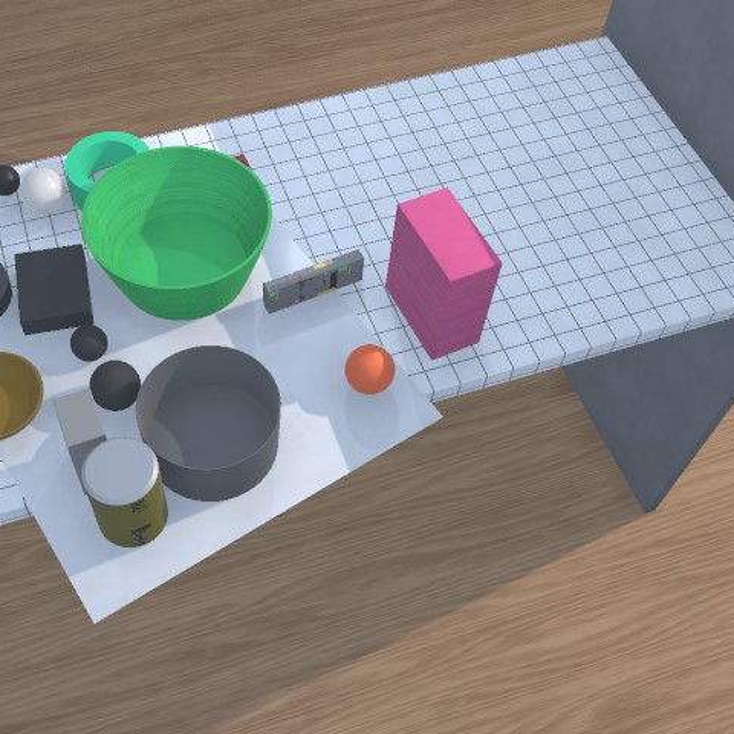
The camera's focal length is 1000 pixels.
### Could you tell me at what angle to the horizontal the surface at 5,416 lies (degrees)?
0 deg.

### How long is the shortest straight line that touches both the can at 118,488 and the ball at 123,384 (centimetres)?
8.3 centimeters.

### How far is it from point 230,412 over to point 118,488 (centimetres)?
20.5 centimeters.

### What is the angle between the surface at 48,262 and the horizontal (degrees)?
0 deg.

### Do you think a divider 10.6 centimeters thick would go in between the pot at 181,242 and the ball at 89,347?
No.

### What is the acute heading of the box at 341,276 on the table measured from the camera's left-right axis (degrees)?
27 deg.

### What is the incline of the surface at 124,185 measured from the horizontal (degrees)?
74 deg.

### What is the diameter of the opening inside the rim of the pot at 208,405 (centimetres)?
14.9 centimeters.

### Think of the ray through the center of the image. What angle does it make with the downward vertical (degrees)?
34 deg.

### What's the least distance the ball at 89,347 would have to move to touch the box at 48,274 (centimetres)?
2.0 centimeters.

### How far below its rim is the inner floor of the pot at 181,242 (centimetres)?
9.4 centimeters.

